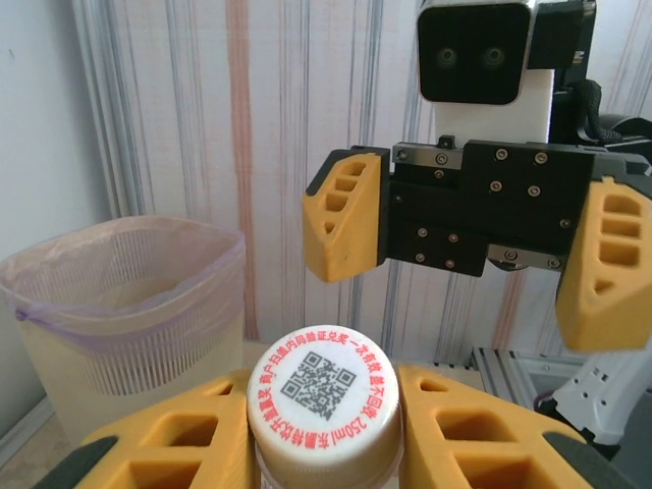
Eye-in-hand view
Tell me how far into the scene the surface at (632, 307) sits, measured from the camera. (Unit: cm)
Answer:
11.4 centimetres
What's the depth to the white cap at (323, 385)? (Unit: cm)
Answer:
7.5 centimetres
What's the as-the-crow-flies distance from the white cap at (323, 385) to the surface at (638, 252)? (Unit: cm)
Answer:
11.1 centimetres
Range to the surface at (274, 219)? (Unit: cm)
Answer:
77.7 centimetres
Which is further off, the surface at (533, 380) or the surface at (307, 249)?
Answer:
The surface at (533, 380)
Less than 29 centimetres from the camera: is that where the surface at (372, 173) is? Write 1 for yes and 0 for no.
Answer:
1
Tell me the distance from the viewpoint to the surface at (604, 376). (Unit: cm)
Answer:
44.2 centimetres
